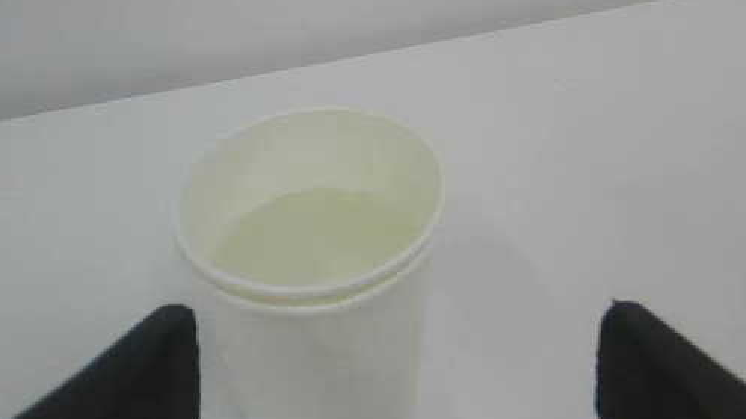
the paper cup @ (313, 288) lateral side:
left
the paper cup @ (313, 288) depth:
6in
